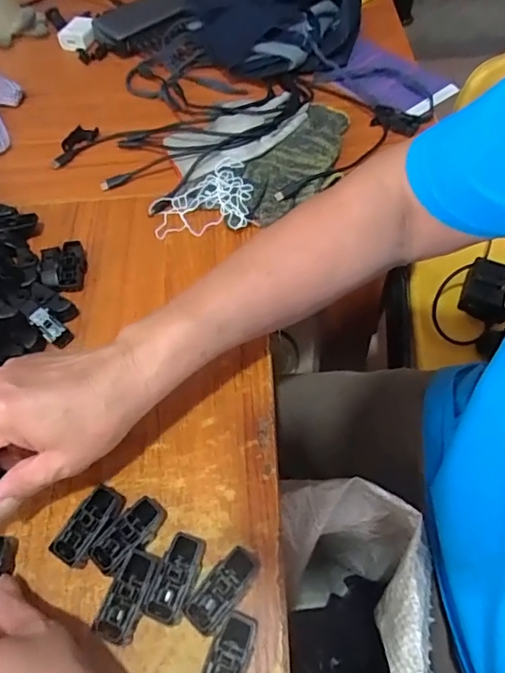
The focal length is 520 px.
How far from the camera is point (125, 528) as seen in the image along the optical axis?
33.4 centimetres

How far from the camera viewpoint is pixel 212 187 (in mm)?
503

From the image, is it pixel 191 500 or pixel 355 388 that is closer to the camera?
pixel 191 500

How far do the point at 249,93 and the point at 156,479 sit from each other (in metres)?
0.47

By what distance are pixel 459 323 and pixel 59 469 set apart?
67.6cm

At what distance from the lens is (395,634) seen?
0.34 meters

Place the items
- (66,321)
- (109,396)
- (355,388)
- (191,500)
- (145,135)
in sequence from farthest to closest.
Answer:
(145,135), (355,388), (66,321), (191,500), (109,396)

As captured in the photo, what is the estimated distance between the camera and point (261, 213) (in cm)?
48.7

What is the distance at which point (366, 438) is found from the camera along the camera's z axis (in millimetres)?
470

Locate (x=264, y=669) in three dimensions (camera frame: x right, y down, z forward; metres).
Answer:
(0.007, 0.194, 0.305)

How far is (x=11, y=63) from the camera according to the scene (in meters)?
0.67

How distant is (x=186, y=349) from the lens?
0.32 metres

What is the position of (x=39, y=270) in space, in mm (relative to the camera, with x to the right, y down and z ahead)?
(-188, -60, 461)

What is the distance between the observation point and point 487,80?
658 millimetres

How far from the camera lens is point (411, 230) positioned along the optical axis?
359mm

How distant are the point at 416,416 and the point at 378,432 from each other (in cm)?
3.8

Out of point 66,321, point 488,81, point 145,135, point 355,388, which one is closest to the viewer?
point 66,321

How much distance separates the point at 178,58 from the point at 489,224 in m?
0.51

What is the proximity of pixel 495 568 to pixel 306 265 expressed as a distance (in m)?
0.22

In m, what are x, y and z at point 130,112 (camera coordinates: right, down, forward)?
(-0.142, -0.262, 0.601)

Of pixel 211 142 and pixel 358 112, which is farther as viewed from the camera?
pixel 358 112

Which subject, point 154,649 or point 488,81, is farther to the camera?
point 488,81

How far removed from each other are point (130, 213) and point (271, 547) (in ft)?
1.13
